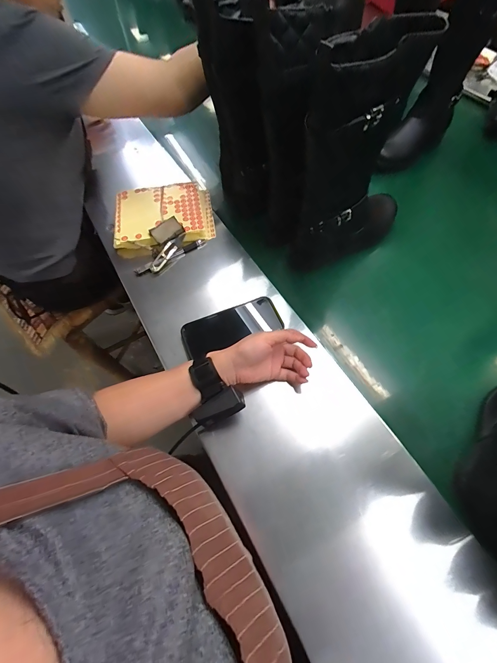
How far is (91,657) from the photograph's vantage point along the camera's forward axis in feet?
0.48

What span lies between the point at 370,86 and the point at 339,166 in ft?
0.40

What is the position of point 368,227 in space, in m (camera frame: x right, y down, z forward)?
(0.233, -0.203, 0.576)

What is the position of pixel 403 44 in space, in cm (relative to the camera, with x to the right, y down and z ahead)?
(16.7, -30.9, 31.7)

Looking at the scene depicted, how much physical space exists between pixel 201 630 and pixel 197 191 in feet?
2.25

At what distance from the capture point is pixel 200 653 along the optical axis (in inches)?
7.33

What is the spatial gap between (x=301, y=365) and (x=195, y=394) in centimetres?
16.3

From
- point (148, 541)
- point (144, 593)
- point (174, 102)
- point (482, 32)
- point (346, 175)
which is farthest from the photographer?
point (174, 102)

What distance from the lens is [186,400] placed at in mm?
430

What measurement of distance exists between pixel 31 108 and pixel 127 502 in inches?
23.89

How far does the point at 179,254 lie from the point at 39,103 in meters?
0.31

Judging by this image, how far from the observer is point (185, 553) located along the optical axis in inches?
8.45

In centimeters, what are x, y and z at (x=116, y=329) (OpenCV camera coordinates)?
(-63.8, -1.2, 145.3)

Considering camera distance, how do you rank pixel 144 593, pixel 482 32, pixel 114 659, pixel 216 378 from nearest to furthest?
pixel 114 659
pixel 144 593
pixel 216 378
pixel 482 32

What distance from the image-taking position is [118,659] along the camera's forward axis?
6.10 inches

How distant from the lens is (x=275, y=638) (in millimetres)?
218

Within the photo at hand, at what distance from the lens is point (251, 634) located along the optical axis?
201 millimetres

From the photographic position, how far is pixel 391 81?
34.4 cm

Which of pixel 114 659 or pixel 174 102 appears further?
pixel 174 102

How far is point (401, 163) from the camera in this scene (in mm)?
751

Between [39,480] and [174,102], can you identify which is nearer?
[39,480]

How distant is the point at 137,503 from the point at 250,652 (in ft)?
0.39

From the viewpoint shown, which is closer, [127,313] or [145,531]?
[145,531]
